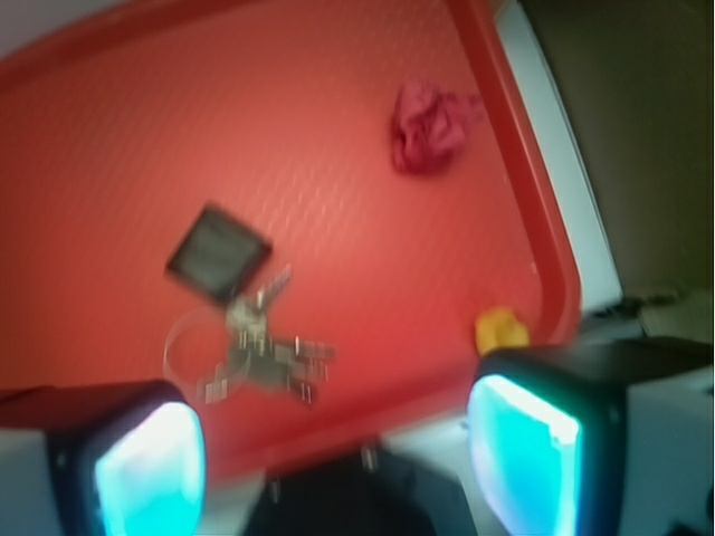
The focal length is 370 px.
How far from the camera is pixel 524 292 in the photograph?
0.243 metres

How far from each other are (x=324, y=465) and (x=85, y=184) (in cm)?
23.7

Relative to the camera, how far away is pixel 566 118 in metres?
0.249

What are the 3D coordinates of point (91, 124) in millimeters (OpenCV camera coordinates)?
(-165, -99, 232)

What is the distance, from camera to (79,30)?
0.220 metres

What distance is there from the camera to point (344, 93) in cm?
24.1

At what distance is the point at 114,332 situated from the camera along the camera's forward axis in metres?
0.230

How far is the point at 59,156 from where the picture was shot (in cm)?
23.1

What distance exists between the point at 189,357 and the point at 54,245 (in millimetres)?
117

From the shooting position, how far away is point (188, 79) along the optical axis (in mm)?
237

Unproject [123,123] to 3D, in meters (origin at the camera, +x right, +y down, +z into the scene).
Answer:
(-0.142, -0.099, 0.234)

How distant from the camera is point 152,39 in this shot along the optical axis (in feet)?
0.773

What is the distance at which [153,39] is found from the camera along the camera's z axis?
0.773 ft

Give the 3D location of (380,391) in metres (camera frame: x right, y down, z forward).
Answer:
(0.026, 0.076, 0.236)

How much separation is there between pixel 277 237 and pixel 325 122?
0.269 ft

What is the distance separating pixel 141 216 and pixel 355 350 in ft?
0.533

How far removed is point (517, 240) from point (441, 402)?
0.118 metres

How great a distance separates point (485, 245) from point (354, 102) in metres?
0.128
